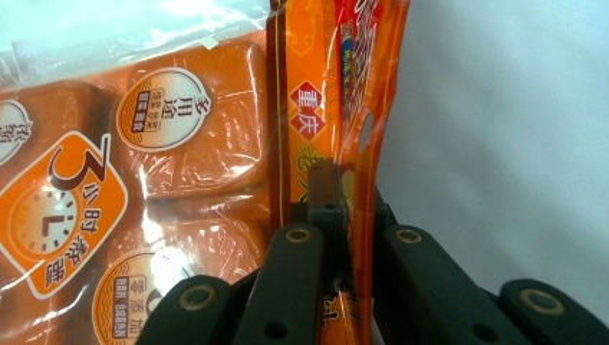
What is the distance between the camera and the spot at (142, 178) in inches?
4.5 inches.

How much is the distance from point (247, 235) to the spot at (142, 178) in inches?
1.8 inches.

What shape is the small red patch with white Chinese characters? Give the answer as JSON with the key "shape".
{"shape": "diamond"}

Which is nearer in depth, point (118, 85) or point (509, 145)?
Point (509, 145).

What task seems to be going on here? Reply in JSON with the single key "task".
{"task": "gripping a plastic food packet by its edge"}

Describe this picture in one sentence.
A black gripper holds the edge of a shiny orange and clear plastic packet with reddish-brown blocks inside, against a plain pale surface.

